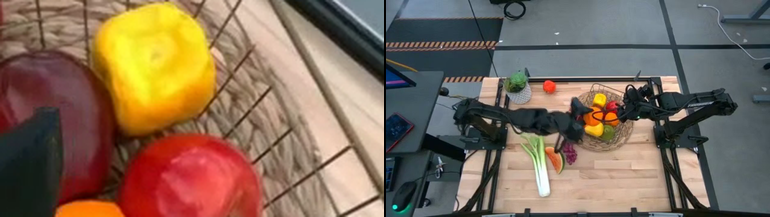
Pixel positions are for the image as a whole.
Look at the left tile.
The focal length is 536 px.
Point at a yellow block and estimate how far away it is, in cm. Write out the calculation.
Location: (151, 65)
Edge pixels: (133, 9), (178, 122)
Size in pixels = sqrt((178 - 133)^2 + (122 - 9)^2) = 122 px
Real size: about 7.3 cm
Depth = focal length * real size / size in pixels = 536 * 7.3 / 122 = 32.1 cm
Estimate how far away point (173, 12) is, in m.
0.33
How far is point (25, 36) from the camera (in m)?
0.39
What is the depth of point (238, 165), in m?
0.29
